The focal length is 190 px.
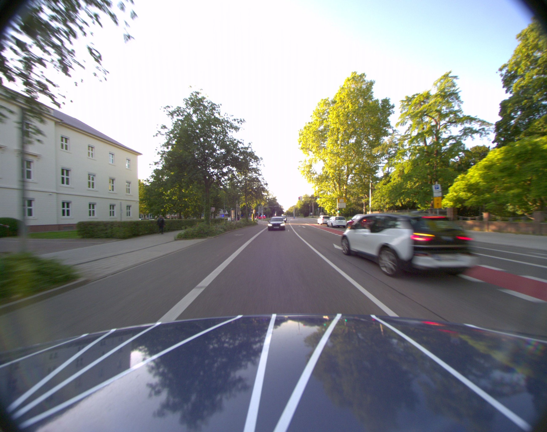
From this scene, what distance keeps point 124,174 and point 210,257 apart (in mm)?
33712

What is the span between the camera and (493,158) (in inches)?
541

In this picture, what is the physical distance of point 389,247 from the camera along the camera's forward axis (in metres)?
4.57

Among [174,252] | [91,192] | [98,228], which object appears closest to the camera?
[174,252]

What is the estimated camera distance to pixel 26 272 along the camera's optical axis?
431 cm

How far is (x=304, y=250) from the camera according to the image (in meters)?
9.00

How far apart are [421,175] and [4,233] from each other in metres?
38.1

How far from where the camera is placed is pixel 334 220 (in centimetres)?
2430

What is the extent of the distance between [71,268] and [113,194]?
2952 centimetres

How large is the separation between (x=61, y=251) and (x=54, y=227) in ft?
58.9

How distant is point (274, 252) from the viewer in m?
8.59

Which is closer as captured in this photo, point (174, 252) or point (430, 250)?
point (430, 250)

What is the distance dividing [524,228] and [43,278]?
74.9 feet

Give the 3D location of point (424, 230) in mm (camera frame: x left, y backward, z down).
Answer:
(-3006, -3863, 244)

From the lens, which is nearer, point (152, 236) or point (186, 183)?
point (186, 183)

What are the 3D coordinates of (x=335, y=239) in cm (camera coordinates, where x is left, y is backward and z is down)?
(-418, -1316, 146)

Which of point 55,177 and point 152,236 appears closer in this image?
point 152,236

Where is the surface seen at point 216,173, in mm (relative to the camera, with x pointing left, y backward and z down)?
(4874, -16184, -3731)

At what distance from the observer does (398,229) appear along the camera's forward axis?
4.80 m

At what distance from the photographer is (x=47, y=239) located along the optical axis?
14770mm

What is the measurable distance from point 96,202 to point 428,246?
37.0 metres

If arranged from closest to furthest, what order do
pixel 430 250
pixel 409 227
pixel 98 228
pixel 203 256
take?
pixel 430 250 → pixel 409 227 → pixel 203 256 → pixel 98 228

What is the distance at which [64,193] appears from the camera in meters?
23.5
